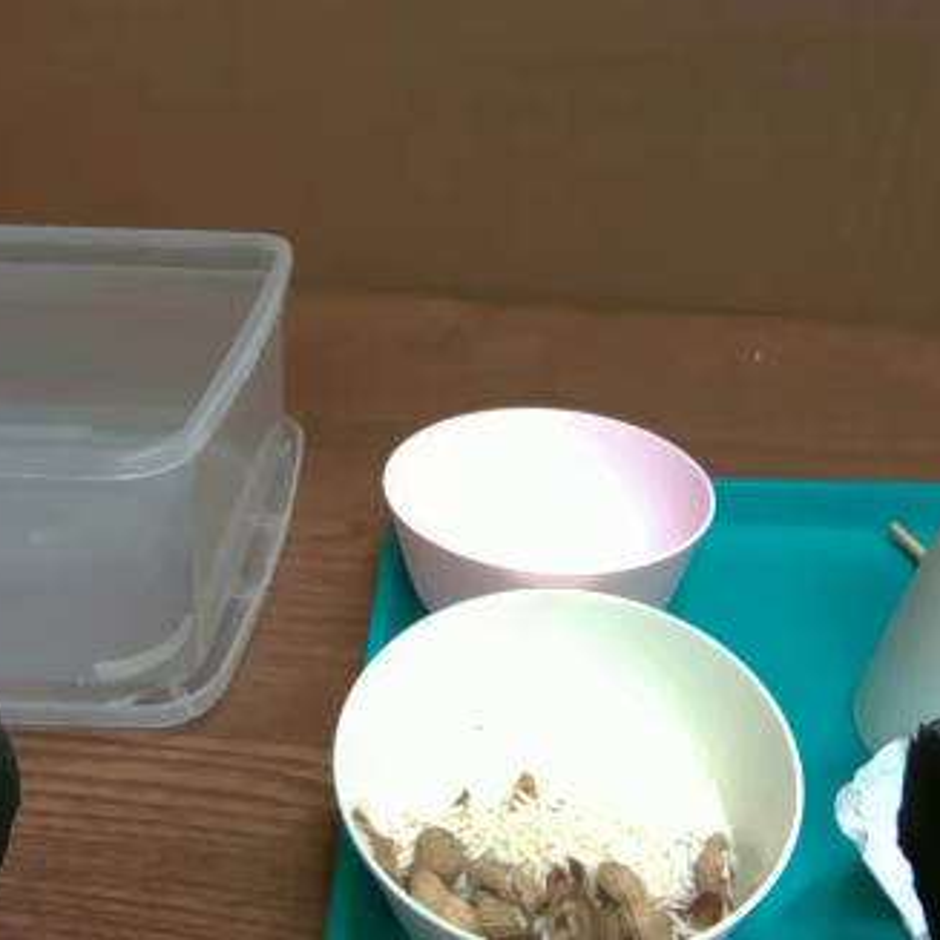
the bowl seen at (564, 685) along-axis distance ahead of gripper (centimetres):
15.4
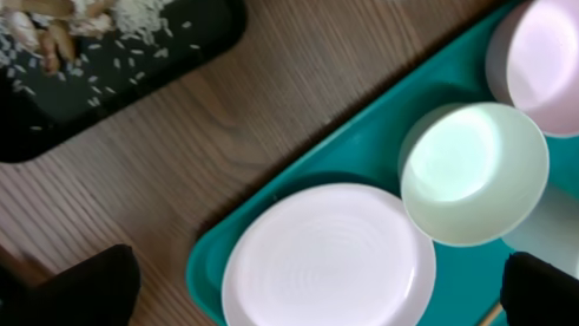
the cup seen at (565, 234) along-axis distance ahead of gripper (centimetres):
17.3
